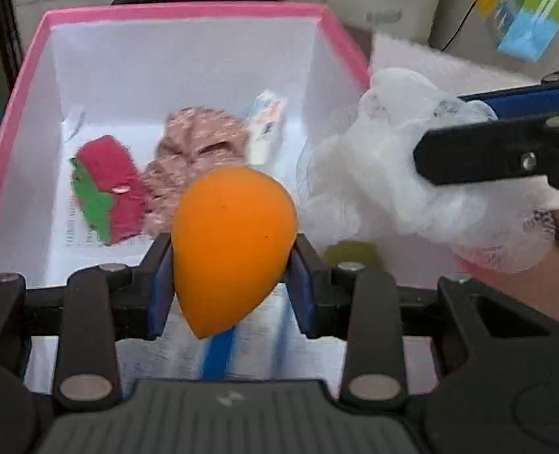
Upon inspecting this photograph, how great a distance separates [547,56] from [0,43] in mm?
1187

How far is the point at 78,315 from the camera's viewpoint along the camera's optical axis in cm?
8.4

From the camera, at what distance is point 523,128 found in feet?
0.390

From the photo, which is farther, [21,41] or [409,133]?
[21,41]

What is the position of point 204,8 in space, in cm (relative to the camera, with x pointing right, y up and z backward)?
(-5.1, 15.1, -31.4)

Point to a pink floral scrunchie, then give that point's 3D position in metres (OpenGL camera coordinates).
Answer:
(199, 146), at (-0.050, 0.050, -0.303)

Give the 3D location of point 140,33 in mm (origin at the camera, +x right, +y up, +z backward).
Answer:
(-97, 134, -315)

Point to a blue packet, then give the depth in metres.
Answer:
(222,354), 0.245 metres

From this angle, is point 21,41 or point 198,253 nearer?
point 198,253

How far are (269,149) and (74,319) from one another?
0.256m

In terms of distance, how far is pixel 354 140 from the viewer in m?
0.158

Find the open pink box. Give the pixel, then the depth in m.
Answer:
(182,12), 0.312 m

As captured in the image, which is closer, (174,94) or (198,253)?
(198,253)

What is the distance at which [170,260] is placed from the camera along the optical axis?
0.457ft

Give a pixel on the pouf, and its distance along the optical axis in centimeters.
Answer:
[387,146], 15.1 centimeters

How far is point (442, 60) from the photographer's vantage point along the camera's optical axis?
0.544 m

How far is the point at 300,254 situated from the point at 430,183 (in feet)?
0.152

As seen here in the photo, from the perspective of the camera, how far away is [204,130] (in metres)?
0.310

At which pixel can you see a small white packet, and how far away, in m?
(265, 126), 0.336 m

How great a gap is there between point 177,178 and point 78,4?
788 mm

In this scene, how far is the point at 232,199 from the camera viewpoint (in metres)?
0.137

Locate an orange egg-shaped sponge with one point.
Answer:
(232,245)

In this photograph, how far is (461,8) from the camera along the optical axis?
3.615 ft
